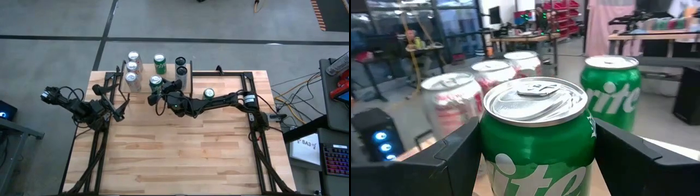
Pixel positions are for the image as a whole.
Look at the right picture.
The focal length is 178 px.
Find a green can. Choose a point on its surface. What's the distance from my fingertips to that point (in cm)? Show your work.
Where the fingertips would meet: pixel (541, 126), depth ≈ 10.9 cm
Green can: pixel (613, 89), depth ≈ 18.1 cm
Forward = object depth - fingertip depth = 18.1 - 10.9 = 7.2 cm
Right of the fingertips ≈ 8.0 cm
Down from the fingertips ≈ -2.5 cm
Distance = sqrt(forward^2 + right^2 + down^2) = sqrt(7.2^2 + 8.0^2 + (-2.5)^2) = 11.0 cm
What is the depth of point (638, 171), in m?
0.066
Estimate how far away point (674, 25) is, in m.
2.103
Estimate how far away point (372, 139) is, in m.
1.410
